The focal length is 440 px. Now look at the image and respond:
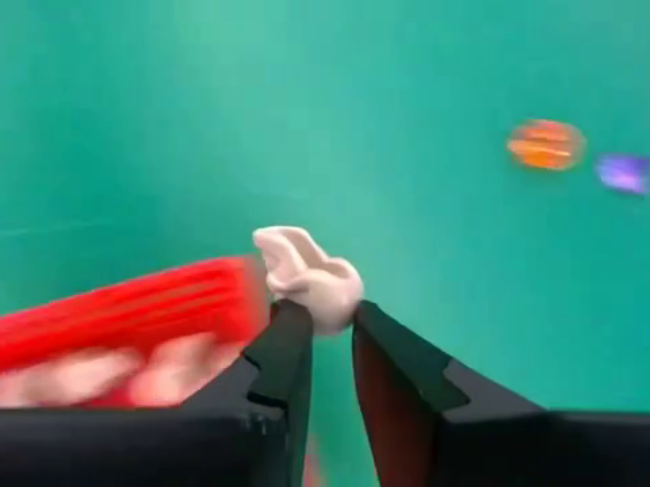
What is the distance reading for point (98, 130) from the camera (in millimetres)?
222

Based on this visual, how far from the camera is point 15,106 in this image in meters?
0.223

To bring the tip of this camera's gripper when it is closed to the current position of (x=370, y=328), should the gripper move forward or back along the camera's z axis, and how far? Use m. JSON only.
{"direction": "back", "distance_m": 0.022}

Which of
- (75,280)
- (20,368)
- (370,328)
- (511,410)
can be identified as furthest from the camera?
(75,280)

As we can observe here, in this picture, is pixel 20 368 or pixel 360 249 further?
pixel 360 249

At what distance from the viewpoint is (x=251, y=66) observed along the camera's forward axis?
0.755 feet

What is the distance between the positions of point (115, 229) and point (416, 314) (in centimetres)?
15.4

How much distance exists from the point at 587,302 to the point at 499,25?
14.9 cm

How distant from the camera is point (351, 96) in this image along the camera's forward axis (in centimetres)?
22.9

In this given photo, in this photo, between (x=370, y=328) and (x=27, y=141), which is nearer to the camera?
(x=370, y=328)

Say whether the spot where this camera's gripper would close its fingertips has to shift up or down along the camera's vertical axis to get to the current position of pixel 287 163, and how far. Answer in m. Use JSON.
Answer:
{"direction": "up", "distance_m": 0.060}

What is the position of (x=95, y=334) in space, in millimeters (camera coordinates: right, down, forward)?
(-87, 35, 159)

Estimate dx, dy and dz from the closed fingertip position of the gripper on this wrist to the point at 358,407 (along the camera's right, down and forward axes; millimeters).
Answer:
(13, 57, 96)

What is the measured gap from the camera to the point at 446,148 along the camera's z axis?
226 millimetres

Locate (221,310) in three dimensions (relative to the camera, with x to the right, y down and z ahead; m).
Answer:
(-0.040, 0.026, 0.168)

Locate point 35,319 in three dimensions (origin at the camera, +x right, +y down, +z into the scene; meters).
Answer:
(-0.106, 0.028, 0.152)

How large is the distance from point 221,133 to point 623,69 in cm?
20.9

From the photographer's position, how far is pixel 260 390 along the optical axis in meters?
0.062

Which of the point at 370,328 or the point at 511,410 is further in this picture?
the point at 370,328

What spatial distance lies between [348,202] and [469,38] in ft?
0.359

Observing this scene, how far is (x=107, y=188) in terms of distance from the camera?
217 mm

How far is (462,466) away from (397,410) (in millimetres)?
22

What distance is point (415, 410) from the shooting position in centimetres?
6.3

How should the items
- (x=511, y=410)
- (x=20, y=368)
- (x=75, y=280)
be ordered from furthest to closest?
(x=75, y=280) → (x=20, y=368) → (x=511, y=410)

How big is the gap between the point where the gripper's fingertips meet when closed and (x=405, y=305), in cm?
11.0

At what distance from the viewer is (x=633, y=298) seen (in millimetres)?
217
